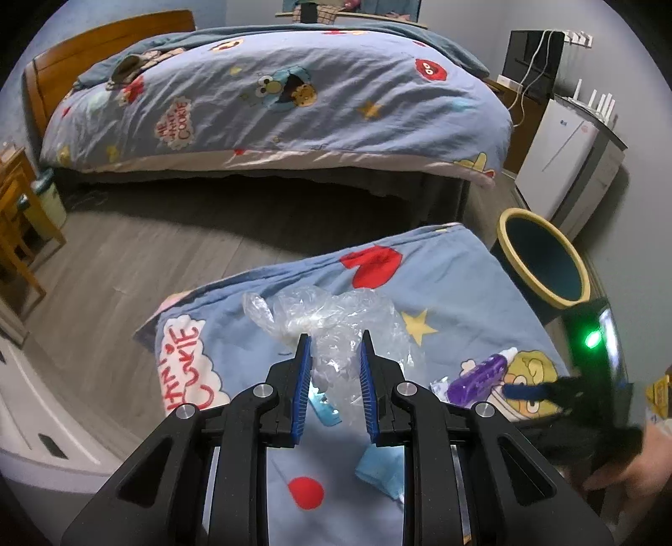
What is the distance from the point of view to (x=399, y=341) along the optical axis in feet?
0.447

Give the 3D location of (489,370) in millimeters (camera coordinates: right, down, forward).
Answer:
(174, 106, 245)

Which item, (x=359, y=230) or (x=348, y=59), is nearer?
(x=348, y=59)

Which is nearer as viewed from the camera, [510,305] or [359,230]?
[510,305]

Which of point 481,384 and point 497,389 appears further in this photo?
point 497,389

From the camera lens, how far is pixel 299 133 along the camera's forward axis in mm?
502

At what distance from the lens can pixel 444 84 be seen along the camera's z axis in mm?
379

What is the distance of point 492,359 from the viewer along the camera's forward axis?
0.259m

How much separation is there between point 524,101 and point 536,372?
1424 millimetres

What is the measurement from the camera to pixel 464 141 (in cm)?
37.6

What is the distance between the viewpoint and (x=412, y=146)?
1.379 ft

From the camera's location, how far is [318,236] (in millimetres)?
716

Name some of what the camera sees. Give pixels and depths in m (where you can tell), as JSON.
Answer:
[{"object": "big bed", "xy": [294, 96], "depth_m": 0.464}, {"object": "clear crumpled plastic bag", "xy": [336, 315]}]

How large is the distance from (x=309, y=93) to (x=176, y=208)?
1.965ft

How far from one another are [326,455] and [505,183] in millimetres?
1453

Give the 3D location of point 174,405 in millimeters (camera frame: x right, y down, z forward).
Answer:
(-176, 138, 215)

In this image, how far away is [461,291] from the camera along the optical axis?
0.346m

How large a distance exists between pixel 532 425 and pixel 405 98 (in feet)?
1.767
